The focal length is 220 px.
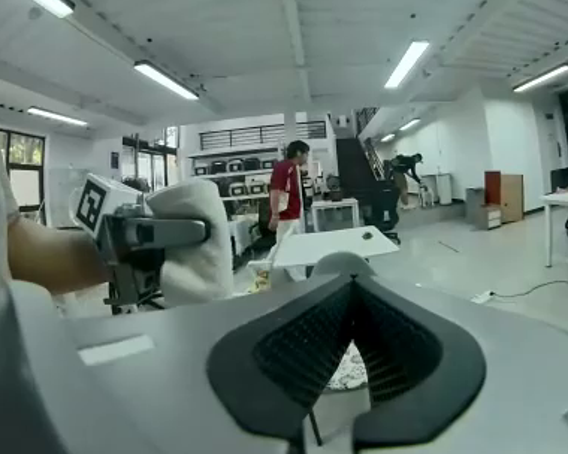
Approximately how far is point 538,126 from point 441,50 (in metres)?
3.154

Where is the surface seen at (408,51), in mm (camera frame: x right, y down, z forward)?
(1162, -1735, 1557)

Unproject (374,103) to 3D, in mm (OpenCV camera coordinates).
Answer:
(1688, -2397, 3721)

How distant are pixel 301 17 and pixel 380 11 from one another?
0.830 meters

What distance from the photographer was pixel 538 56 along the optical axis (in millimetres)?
1304

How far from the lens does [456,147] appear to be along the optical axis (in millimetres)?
3696

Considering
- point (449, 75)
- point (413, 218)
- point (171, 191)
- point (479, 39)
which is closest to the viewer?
point (171, 191)

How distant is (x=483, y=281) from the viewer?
5.539ft

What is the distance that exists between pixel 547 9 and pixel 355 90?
3.358 m

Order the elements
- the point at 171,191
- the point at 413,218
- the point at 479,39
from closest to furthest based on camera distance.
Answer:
the point at 171,191, the point at 479,39, the point at 413,218

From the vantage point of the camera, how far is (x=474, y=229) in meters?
3.061

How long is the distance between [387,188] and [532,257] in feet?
7.057

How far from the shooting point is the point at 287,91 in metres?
3.672

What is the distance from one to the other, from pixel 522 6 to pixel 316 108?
3.722 m

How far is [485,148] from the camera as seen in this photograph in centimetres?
283.8

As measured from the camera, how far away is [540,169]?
2545 mm

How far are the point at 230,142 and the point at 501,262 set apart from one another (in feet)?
19.412

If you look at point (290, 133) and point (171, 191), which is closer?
point (171, 191)

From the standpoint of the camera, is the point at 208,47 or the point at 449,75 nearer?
the point at 208,47

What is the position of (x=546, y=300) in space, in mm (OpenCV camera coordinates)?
(1928, 784, 1054)

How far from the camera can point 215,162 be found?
165.89 inches

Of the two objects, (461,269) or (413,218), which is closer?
(461,269)

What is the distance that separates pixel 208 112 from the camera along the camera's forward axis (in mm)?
4275
